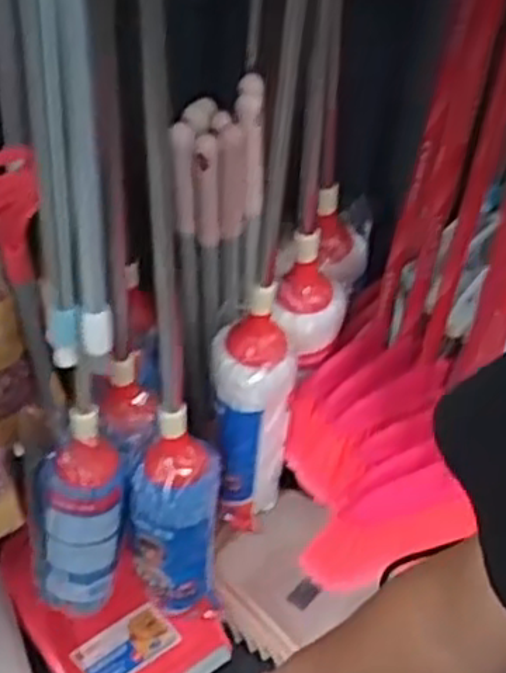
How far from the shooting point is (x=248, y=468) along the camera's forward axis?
1168mm

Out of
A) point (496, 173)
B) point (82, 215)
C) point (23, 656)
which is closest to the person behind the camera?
point (82, 215)

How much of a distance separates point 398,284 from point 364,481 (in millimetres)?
271

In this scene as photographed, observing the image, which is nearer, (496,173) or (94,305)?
(94,305)

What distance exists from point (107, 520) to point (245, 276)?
341 millimetres

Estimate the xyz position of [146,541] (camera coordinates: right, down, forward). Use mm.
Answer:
(-134, 257, 1105)

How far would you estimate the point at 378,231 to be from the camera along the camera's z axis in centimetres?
123.4

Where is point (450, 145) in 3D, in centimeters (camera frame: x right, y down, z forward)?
(20.6, -19.4, 101.5)

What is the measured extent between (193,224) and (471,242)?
1.139ft

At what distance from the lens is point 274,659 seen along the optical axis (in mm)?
1414

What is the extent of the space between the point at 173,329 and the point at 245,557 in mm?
682

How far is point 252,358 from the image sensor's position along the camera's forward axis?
1.059 meters

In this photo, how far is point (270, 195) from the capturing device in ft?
3.520

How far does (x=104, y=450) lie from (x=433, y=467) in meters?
0.382

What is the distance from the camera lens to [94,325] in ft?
2.859

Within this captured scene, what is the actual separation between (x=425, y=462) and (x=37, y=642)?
0.738 meters

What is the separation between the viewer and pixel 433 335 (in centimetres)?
117.8

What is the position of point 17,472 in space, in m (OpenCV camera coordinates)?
(-0.309, 0.178, 1.160)

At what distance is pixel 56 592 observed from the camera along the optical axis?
1179 mm

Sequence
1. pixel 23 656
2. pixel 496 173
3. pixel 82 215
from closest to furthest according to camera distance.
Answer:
pixel 82 215
pixel 496 173
pixel 23 656

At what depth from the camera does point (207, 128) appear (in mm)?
988

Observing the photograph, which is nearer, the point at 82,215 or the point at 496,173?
the point at 82,215
